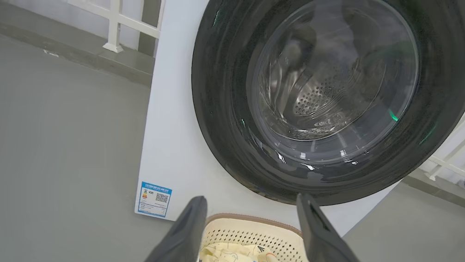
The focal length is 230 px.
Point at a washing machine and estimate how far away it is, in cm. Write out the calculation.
Pixel: (313, 91)
Edges: (147, 117), (460, 117)
Size in the image = 460 − 147 = 313 px
Real size ≈ 55.5 cm
Depth = focal length × real size ÷ size in the image = 230 × 55.5 ÷ 313 = 40.8 cm
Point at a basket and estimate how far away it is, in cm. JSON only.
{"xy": [233, 228], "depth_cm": 54.0}
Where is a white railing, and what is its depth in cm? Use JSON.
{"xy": [112, 14], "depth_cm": 94.1}
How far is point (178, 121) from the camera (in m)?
0.41
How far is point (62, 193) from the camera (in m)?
0.53
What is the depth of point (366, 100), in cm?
44.6
